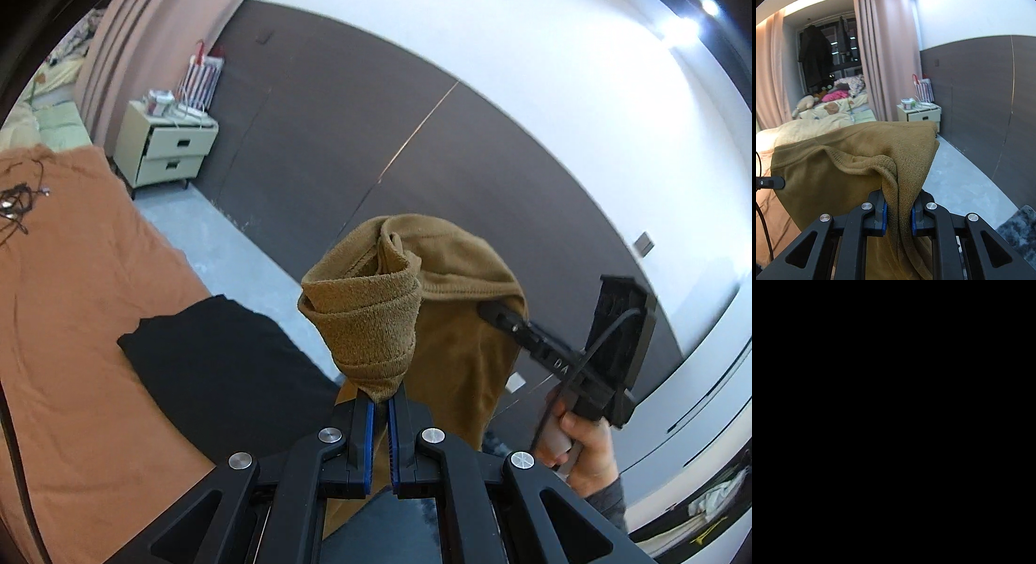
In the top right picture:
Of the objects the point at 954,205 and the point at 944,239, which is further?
the point at 954,205

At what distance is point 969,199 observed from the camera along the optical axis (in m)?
0.921

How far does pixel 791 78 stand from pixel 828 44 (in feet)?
2.938

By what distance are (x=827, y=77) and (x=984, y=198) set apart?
2.601m

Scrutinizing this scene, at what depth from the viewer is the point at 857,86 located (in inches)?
76.16

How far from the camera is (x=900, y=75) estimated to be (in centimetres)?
180.3

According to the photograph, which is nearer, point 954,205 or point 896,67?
point 954,205

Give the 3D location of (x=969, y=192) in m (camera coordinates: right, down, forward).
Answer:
(0.599, 0.421, 0.992)

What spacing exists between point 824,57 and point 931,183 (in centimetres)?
238.4

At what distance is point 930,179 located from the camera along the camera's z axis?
1.185 m

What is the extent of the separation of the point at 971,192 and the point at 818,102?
2.128 metres

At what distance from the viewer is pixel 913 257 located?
0.272 feet

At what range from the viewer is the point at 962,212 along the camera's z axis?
83.0cm

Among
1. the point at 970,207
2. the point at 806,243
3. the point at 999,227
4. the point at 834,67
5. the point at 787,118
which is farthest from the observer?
the point at 834,67

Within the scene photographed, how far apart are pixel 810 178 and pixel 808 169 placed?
0.011m

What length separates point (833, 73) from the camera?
6.814ft

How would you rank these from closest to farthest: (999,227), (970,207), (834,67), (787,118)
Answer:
(999,227) < (970,207) < (787,118) < (834,67)

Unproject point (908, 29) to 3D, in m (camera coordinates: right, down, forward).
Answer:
(0.157, -1.546, 1.521)

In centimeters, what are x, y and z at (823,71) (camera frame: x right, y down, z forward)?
(-117.6, -112.7, 188.2)

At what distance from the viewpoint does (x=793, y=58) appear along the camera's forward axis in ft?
4.445

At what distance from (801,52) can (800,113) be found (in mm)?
913

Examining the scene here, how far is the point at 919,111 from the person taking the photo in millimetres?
1669

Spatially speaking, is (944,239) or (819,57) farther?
(819,57)
